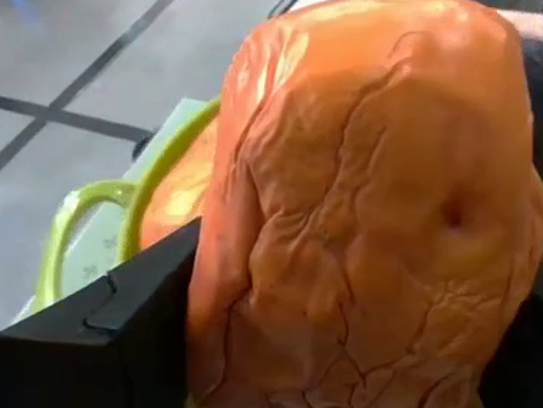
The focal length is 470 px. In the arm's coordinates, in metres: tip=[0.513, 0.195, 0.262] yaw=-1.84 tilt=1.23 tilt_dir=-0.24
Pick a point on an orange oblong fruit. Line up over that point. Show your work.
Orange oblong fruit: pixel (379, 177)
Going straight down, the gripper lands at: (325, 247)
Gap right in the image ≈ 0.007 m
Gap up in the image ≈ -0.023 m (measured in the arm's xy plane; from this camera angle, the point appears above the landing spot)
Image right, in the arm's axes = (cos(yaw), sin(yaw)) = (cos(-1.84), sin(-1.84)) = (-0.266, -0.964)
Image up, in the arm's axes = (-sin(yaw), cos(yaw)) = (0.964, -0.266)
Move = gap right × image right + gap up × image up = 0.007 × (-0.266, -0.964) + (-0.023) × (0.964, -0.266) = (-0.024, -0.001) m
New position = tip + move = (0.513, 0.195) + (-0.024, -0.001) = (0.489, 0.194) m
Length of the move = √((-0.024)² + (-0.001)²) = 0.024 m
Already lined up (within 0.02 m)? 0.024 ≥ 0.02, so no
